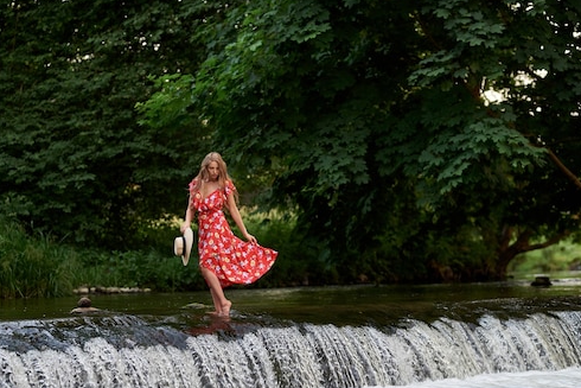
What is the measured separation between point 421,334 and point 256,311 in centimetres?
190

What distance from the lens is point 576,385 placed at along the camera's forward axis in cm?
1253

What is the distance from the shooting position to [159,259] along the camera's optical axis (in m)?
24.2

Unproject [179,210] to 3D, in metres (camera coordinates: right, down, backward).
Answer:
(-2.49, 0.37, -27.58)

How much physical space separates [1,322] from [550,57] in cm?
893

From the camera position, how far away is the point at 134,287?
2251 cm

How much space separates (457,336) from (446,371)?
2.49 feet

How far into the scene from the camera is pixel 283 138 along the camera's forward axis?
708 inches

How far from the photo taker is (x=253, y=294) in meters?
21.1

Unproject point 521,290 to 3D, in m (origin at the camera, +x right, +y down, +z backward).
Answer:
(4.14, 1.72, -21.99)

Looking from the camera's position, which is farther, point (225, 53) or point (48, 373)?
point (225, 53)

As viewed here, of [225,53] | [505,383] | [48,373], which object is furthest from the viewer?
[225,53]

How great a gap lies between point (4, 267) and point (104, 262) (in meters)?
4.93

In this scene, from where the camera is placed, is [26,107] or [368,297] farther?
[26,107]

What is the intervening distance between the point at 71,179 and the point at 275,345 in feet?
44.1

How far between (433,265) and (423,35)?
10939mm

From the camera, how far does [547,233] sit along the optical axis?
80.8 feet

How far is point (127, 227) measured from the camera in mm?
27683

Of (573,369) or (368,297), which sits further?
(368,297)

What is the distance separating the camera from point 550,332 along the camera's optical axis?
14816 mm

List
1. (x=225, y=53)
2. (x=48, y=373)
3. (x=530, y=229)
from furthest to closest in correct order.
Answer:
(x=530, y=229) > (x=225, y=53) > (x=48, y=373)

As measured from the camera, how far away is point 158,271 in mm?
23295

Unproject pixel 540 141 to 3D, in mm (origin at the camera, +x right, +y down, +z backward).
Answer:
(3741, -782, -18402)
